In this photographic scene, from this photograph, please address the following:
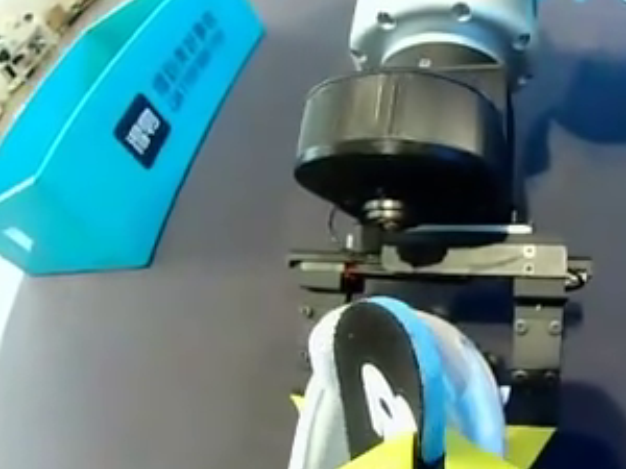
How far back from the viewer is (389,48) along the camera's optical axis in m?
0.192

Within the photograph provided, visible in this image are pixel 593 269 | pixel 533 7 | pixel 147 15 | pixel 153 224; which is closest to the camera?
pixel 533 7

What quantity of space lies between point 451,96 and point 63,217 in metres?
0.343

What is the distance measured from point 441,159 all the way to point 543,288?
7.1 cm

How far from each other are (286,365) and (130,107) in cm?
27.5

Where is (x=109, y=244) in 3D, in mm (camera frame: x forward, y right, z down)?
(373, -188, 7)

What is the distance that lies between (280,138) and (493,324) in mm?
261

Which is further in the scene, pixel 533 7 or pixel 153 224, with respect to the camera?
pixel 153 224

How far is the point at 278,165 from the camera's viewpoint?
0.384 m

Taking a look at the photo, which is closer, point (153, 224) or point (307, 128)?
point (307, 128)

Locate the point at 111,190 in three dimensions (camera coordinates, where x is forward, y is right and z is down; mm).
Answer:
(361, -180, -39)

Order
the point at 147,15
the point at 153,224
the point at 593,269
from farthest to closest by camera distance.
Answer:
the point at 147,15 → the point at 153,224 → the point at 593,269

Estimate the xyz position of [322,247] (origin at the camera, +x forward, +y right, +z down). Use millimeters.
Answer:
(311, 7, 9)

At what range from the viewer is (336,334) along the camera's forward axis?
0.437ft

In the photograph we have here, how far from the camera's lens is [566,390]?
186mm

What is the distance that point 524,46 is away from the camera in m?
0.172

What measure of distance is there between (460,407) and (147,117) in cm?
38.4

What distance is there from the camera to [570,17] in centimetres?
33.5

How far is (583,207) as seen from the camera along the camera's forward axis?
0.234 meters

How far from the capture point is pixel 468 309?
0.236 metres

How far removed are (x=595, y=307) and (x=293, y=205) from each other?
9.09 inches

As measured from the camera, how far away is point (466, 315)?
0.235 m

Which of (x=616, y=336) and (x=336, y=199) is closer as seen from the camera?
(x=336, y=199)
